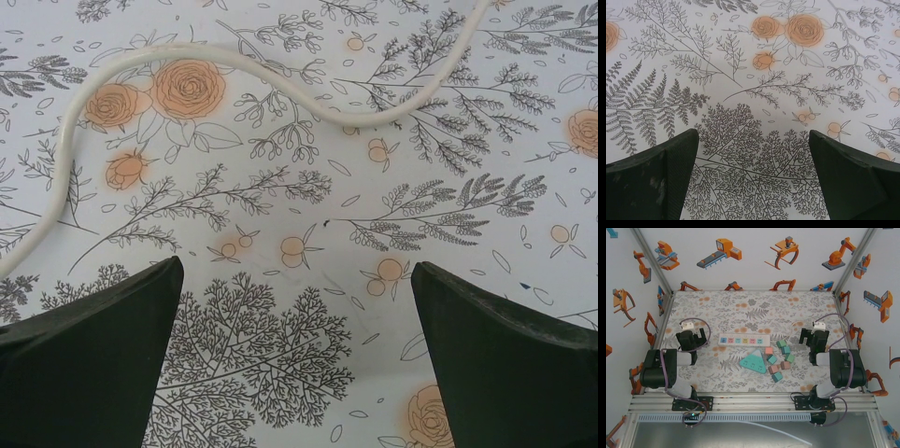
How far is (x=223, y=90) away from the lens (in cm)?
19.9

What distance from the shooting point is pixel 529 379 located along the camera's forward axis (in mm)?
74

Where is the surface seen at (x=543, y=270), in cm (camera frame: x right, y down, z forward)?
(12.0, 2.3, 17.9)

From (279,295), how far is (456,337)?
0.277ft

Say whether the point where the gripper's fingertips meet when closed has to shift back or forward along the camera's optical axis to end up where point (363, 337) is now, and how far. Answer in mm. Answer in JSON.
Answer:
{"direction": "forward", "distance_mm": 18}

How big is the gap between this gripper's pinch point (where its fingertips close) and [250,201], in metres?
0.050

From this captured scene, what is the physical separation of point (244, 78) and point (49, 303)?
0.148 meters

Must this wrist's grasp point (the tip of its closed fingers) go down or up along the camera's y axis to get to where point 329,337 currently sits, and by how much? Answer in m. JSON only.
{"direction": "down", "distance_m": 0.033}

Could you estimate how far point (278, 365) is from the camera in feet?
0.535

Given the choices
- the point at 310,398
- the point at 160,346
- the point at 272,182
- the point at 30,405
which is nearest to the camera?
the point at 30,405

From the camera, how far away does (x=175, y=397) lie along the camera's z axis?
158 millimetres

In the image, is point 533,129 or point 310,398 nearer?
point 310,398

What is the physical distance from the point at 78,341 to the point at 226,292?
0.091 meters

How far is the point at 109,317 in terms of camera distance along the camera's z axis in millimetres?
94

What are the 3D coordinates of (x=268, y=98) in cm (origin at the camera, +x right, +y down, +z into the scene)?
(-1.8, -6.7, 19.9)

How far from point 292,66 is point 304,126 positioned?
1.49 inches

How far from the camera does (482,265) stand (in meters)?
0.179

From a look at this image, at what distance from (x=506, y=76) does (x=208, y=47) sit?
6.71 inches

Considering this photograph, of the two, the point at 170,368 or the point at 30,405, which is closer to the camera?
the point at 30,405

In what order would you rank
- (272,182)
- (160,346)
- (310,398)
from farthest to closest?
1. (272,182)
2. (310,398)
3. (160,346)

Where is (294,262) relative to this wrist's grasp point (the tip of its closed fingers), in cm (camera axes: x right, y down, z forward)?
(-0.1, 0.0, 2.7)

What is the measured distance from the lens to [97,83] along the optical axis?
0.197 m

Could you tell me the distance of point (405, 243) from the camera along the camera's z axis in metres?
0.180

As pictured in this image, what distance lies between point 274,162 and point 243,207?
0.029 meters

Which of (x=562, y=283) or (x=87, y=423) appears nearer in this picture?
(x=87, y=423)

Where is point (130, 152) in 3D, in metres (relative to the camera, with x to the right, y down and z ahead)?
(-0.087, -0.036, 0.187)

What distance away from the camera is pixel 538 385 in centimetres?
7.1
